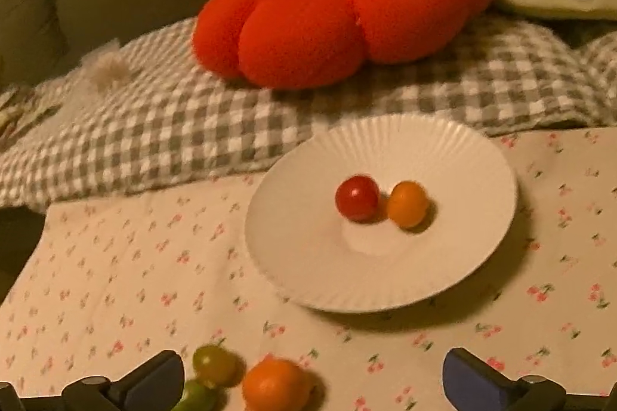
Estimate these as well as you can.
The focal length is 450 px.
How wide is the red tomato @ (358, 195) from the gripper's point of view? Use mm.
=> roughly 36 mm
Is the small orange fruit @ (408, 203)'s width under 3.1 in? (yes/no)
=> yes
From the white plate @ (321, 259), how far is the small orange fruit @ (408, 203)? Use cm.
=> roughly 7.8 cm
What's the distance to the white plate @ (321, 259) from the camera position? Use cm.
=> roughly 33.9 cm
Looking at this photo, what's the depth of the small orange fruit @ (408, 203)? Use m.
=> roughly 0.328 m
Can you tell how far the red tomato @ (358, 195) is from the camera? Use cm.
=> roughly 35.3 cm
